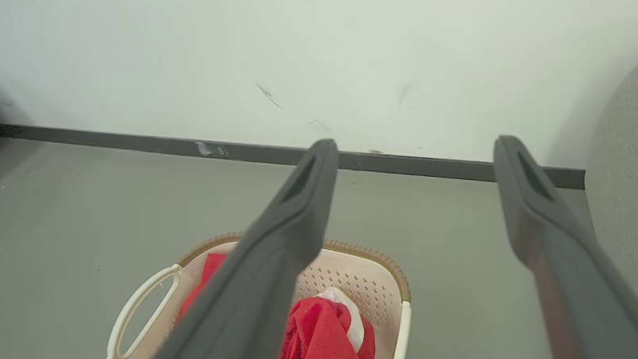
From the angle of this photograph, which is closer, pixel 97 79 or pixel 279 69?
pixel 279 69

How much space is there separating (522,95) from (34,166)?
108.9 cm

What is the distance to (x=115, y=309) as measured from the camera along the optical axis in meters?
0.689

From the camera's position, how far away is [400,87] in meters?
0.616

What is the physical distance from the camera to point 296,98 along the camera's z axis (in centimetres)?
71.6

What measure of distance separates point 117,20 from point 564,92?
757 millimetres

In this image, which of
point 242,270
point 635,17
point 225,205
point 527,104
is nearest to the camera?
point 242,270

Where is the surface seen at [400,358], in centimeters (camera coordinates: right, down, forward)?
(7.4, 15.9, 36.5)

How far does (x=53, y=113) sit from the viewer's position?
1020mm

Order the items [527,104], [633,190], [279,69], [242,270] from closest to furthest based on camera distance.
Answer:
[242,270]
[633,190]
[527,104]
[279,69]

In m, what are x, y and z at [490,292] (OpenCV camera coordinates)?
(0.243, 0.162, 0.552)

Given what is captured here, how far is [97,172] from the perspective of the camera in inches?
38.35

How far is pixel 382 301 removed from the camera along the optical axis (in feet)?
1.624

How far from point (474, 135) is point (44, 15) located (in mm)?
820

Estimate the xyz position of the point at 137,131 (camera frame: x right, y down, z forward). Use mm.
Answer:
(-400, -112, 957)

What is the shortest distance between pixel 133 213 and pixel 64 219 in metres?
0.141

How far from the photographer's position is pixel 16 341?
0.691m

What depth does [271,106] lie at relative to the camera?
75.3 cm

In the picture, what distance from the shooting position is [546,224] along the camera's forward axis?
2.90 inches

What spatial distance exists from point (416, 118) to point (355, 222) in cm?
20.9

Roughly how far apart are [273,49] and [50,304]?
54.3 cm

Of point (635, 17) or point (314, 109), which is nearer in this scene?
point (635, 17)

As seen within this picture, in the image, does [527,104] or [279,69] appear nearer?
[527,104]
